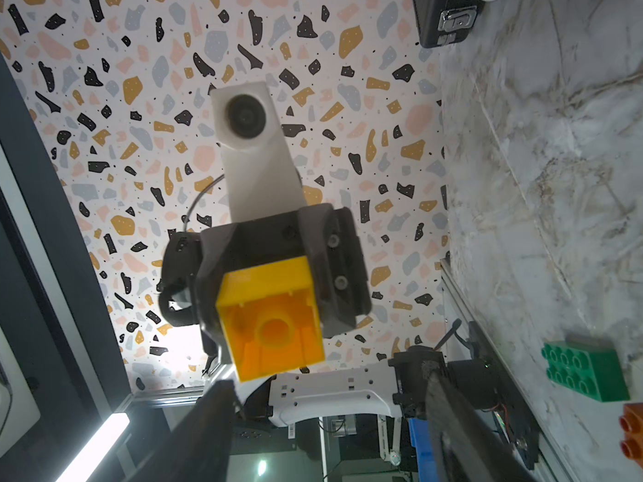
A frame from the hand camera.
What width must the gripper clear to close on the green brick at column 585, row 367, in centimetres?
About 3.5 centimetres, judging by the image.
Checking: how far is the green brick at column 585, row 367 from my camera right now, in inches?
It's about 9.0 inches away.
